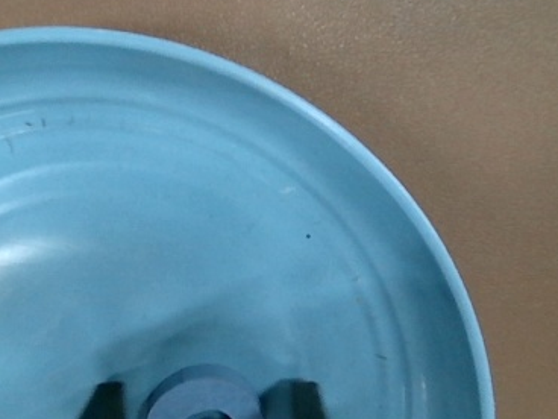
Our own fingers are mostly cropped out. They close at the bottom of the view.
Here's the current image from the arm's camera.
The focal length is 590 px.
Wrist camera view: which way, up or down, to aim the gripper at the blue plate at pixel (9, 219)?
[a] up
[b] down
[a]
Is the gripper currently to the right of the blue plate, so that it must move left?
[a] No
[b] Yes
[b]
